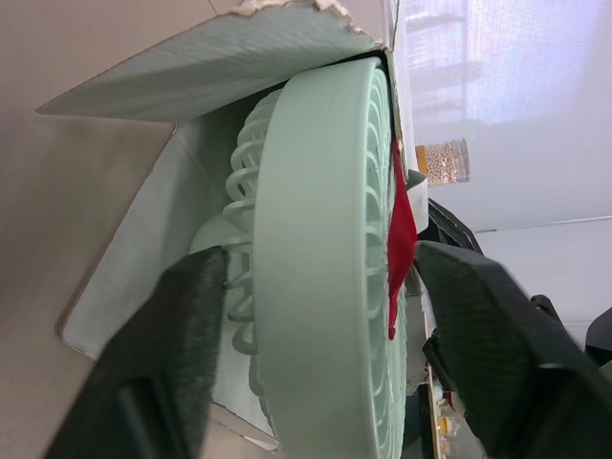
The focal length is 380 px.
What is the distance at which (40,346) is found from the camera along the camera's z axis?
8.4 cm

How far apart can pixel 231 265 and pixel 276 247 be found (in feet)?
0.095

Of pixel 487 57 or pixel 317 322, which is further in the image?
pixel 487 57

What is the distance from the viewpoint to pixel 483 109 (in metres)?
0.874

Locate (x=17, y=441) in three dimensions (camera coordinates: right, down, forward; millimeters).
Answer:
(-60, 44, 78)

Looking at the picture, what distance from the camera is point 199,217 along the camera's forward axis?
0.143 metres

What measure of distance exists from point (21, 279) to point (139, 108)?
0.177 feet

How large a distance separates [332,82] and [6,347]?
91 mm

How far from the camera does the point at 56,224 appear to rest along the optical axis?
91 millimetres

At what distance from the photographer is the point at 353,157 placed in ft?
0.260

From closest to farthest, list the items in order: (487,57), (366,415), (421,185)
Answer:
(366,415)
(421,185)
(487,57)

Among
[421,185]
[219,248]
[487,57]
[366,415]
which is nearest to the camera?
[366,415]

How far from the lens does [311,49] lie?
0.085m

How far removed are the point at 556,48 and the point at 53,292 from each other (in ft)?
3.054

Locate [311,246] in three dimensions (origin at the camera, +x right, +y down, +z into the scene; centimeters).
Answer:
(0.1, 0.3, 7.5)

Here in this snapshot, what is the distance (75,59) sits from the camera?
3.99 inches

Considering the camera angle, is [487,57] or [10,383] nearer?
[10,383]

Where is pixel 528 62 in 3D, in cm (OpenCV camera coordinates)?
(45.4, -34.7, 76.9)

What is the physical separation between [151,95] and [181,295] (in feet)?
0.183

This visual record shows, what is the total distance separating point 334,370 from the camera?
74 millimetres

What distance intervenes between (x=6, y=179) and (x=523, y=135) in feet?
3.508

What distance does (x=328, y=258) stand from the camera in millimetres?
74
